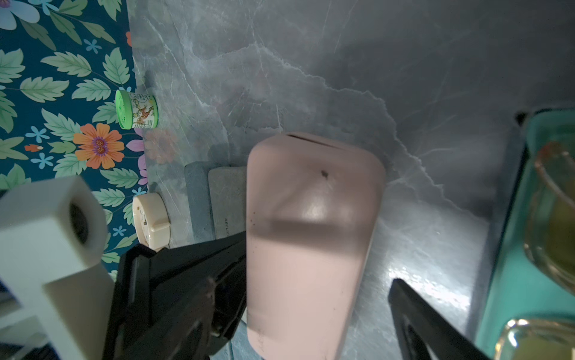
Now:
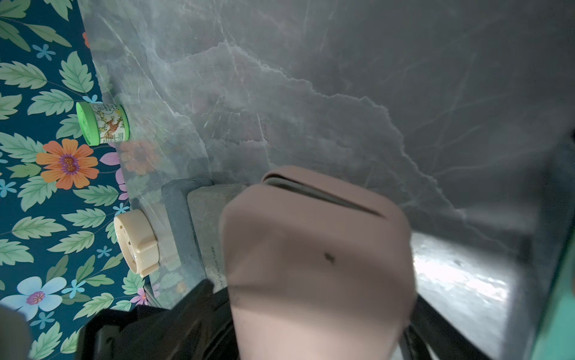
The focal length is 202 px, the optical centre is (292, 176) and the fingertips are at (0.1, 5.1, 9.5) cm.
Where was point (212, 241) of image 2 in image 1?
[226, 212]
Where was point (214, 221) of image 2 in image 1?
[230, 194]
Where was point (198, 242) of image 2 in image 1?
[213, 215]
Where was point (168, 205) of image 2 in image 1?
[189, 183]
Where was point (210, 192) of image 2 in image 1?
[229, 169]
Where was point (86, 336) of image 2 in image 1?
[125, 262]
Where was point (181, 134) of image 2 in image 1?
[206, 122]
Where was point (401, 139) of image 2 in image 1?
[394, 126]
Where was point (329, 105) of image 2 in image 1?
[337, 98]
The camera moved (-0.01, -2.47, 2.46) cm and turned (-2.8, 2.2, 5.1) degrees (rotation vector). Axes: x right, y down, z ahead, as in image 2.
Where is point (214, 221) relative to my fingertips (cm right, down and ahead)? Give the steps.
Match in image 1: (230, 194)
Lens distortion: small
Corrected for the turn = (230, 194) rotated by (2.8, -2.2, -5.1) degrees = (223, 190)
Parallax in y = 190 - 221 = -31 px
Pixels from centre = 190 - 176 = 14 px
Depth = (focal length · move down - pixels from centre · move ahead) / parallax = (202 · (-2.47) - 14 · 2.46) / (-31) = (-498.94 - 34.44) / (-31) = -533.38 / (-31) = 17.2 cm
Right of the camera ≈ -6.7 cm
Down from the camera ≈ 3.5 cm
From the fingertips = (right, down, depth) - fingertips = (-6.7, 3.5, 17.2) - (0.1, 5.1, 9.5) = (-6.8, -1.6, 7.7) cm
If I closed now, would that point be between the fingertips? no
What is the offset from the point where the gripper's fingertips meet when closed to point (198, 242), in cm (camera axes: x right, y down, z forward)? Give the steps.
Match in image 1: (213, 215)
Lens distortion: small
Corrected for the turn = (213, 215) rotated by (2.8, -2.2, -5.1) degrees = (208, 213)
Parallax in y = 213 - 242 = -29 px
Pixels from centre = 213 - 176 = 37 px
Depth = (focal length · move down - pixels from centre · move ahead) / parallax = (202 · (-2.47) - 37 · 2.46) / (-29) = (-498.94 - 91.02) / (-29) = -589.96 / (-29) = 20.3 cm
Right of the camera ≈ -9.5 cm
Down from the camera ≈ 6.2 cm
From the fingertips = (right, down, depth) - fingertips = (-9.5, 6.2, 20.3) - (0.1, 5.1, 9.5) = (-9.6, 1.1, 10.8) cm
If I closed now, would that point be between the fingertips? no
